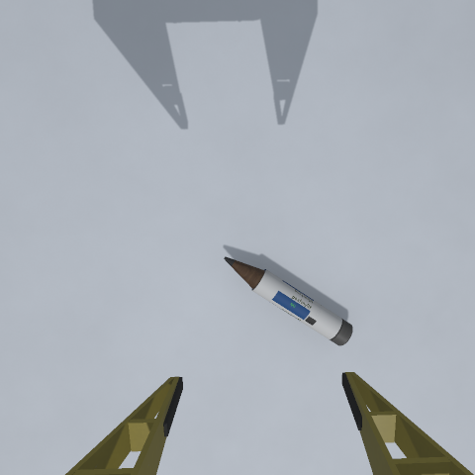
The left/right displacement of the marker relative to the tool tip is 2.1 centimetres right.
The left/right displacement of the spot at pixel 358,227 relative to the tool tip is 6.5 centimetres right.
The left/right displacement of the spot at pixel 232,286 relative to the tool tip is 1.9 centimetres left.
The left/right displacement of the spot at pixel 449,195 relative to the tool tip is 12.8 centimetres right.
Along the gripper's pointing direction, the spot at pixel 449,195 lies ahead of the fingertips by 14.4 centimetres.
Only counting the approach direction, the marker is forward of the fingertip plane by 11.4 centimetres.
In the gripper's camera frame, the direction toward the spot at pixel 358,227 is up.
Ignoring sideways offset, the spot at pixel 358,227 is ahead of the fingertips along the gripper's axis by 13.8 centimetres.
